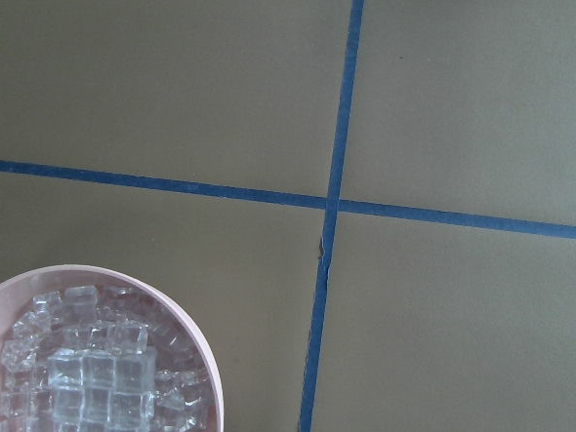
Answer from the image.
Query: How far do you reckon the spot at (x=240, y=255) is from the spot at (x=414, y=258)?
1: 146 mm 2: 284 mm
Result: 1: 146 mm
Query: What's the z-distance of the spot at (x=240, y=255) from the camera?
1: 584 mm 2: 386 mm
Result: 2: 386 mm
Query: Please report the distance between the lens and the spot at (x=95, y=185).
1: 401 mm 2: 223 mm 3: 720 mm
Result: 1: 401 mm
Query: Could you check if the spot at (x=541, y=132) is closer to the camera than 200 mm?
1: No 2: Yes
Result: 1: No
Query: Work out how far the spot at (x=28, y=202) is from the spot at (x=404, y=35).
1: 363 mm 2: 234 mm 3: 151 mm
Result: 1: 363 mm
